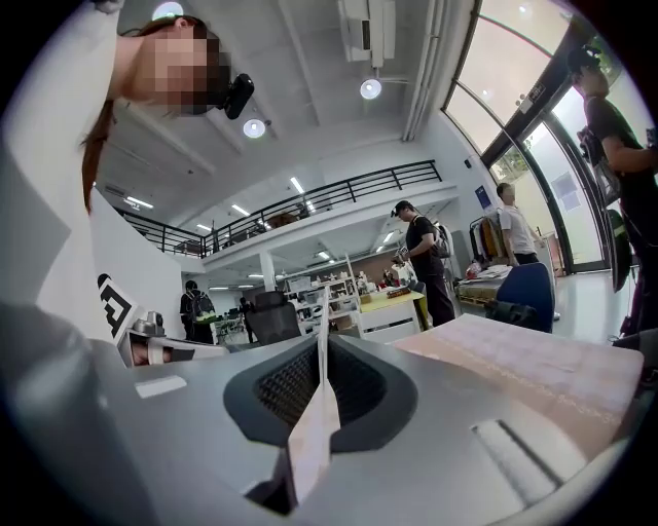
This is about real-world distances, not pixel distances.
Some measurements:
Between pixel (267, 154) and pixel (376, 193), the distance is 12.9 feet.
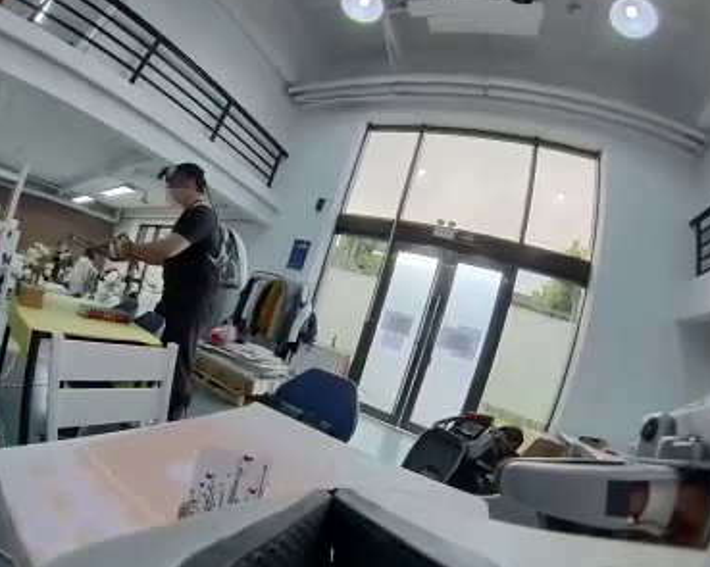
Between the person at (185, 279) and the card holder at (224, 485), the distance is 5.2 feet.
